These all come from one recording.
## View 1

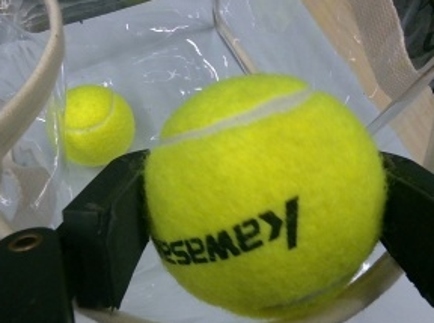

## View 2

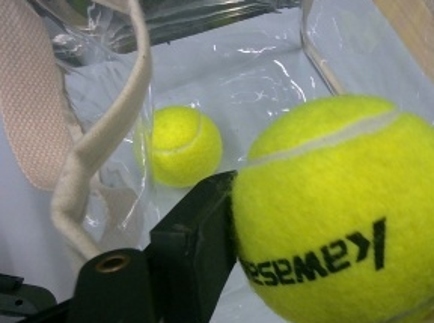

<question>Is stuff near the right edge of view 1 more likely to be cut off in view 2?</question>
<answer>Yes.</answer>
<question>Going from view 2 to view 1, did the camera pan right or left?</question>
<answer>Right.</answer>
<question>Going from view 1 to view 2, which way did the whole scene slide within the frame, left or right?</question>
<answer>Right.</answer>
